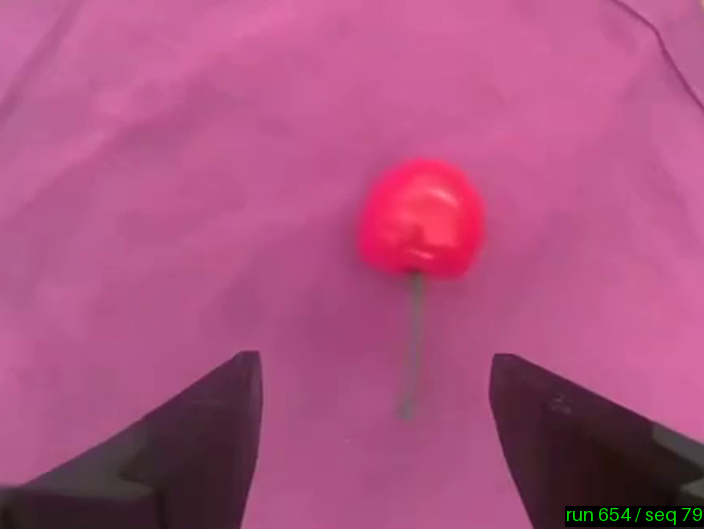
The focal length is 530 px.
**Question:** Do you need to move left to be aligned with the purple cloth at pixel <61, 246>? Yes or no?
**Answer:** Yes

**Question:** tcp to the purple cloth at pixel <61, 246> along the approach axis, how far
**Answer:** 0.005 meters more.

